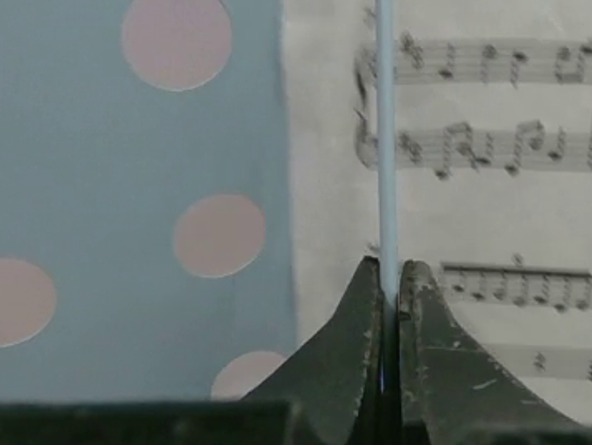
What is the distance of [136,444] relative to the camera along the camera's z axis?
0.04m

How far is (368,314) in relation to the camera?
113mm

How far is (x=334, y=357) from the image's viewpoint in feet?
0.31

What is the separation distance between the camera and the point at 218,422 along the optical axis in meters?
0.04

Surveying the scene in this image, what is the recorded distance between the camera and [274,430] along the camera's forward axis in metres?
0.04

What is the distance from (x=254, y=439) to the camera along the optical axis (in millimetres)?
36

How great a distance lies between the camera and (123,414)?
3.6 cm
